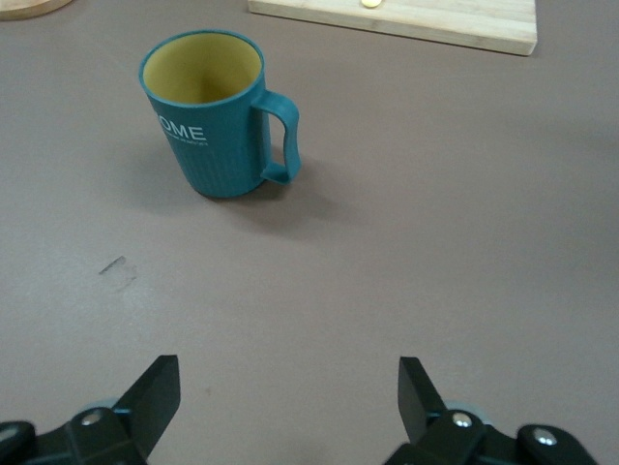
**Which sideways error, right or left from the camera's view, does the cup at (x=203, y=77) have when the gripper is the reference?**
Left.

**If this photo were rotated a quarter turn clockwise, which part would the cutting board at (x=488, y=24) end up in, bottom or top?**
Bottom.

